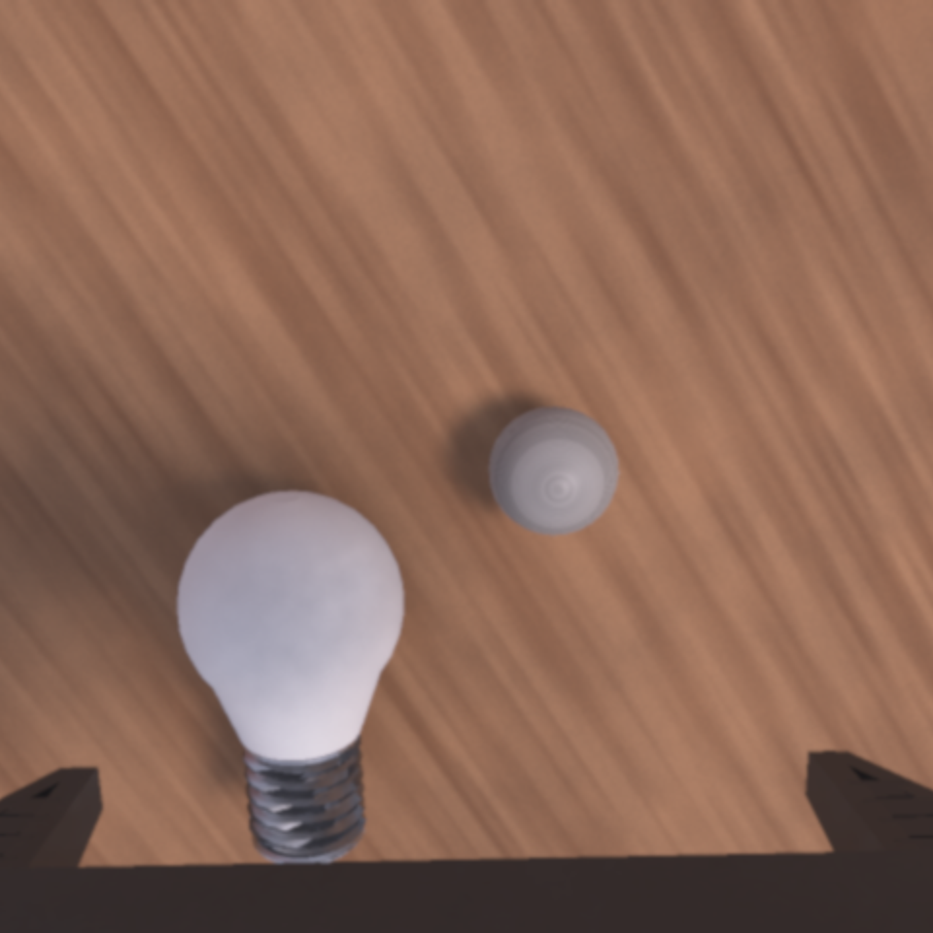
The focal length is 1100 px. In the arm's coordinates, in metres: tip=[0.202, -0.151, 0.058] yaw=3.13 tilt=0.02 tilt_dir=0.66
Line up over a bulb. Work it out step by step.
Bulb: at (294, 657)
Spot straight below the gripper: (452, 509)
Error right in the image ~ -0.030 m
Error up in the image ~ -0.013 m
Image right, in the arm's axes = (cos(yaw), sin(yaw)) = (cos(3.13), sin(3.13)) = (-1.000, 0.012)
Image up, in the arm's axes = (-sin(yaw), cos(yaw)) = (-0.012, -1.000)
Move = error right * image right + error up * image up = -0.030 * (-1.000, 0.012) + (-0.013) * (-0.012, -1.000) = (0.030, 0.013) m
New position = tip + move = (0.202, -0.151) + (0.030, 0.013) = (0.232, -0.138) m
Length of the move = sqrt(0.030**2 + 0.013**2) = 0.033 m
Lined up already (within 0.02 m)? 0.033 >= 0.02, so no
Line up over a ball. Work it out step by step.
Ball: at (552, 471)
Spot straight below the gripper: (452, 509)
Error right in the image ~ 0.020 m
Error up in the image ~ 0.016 m
Image right, in the arm's axes = (cos(yaw), sin(yaw)) = (cos(3.13), sin(3.13)) = (-1.000, 0.012)
Image up, in the arm's axes = (-sin(yaw), cos(yaw)) = (-0.012, -1.000)
Move = error right * image right + error up * image up = 0.020 * (-1.000, 0.012) + 0.016 * (-0.012, -1.000) = (-0.020, -0.016) m
New position = tip + move = (0.202, -0.151) + (-0.020, -0.016) = (0.182, -0.167) m
Length of the move = sqrt((-0.020)**2 + (-0.016)**2) = 0.026 m
Lined up already (within 0.02 m)? 0.026 >= 0.02, so no
